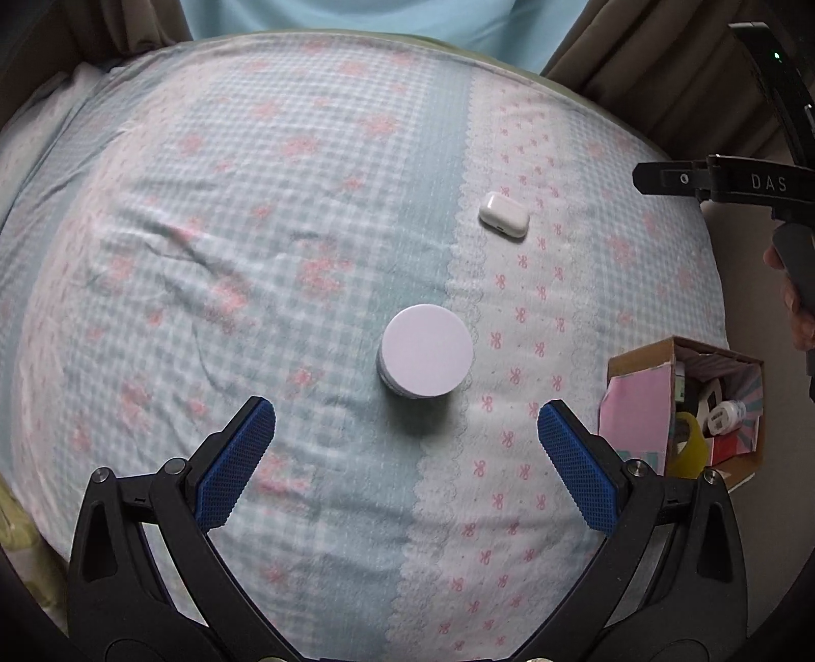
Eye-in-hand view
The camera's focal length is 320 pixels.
Width-wise, the squat round white-lidded jar comes in at 6.9 centimetres.
From the camera's viewpoint, the closer of the squat round white-lidded jar and the blue-and-pink checked bedsheet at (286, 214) is the squat round white-lidded jar.
